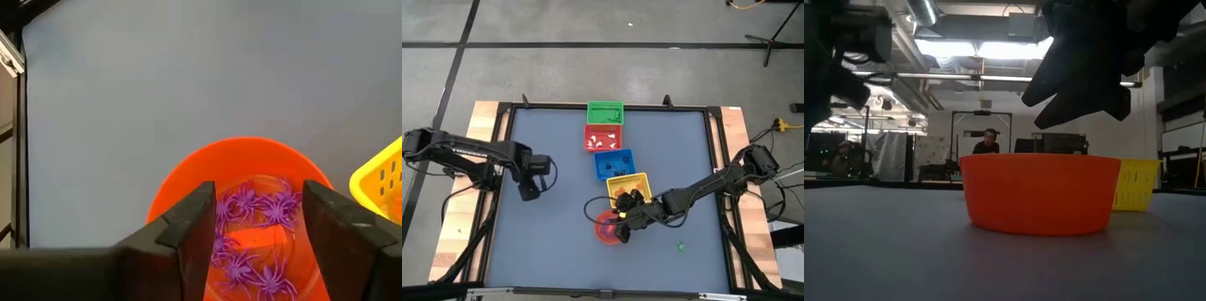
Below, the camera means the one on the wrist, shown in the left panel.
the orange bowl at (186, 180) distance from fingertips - 8.7 centimetres
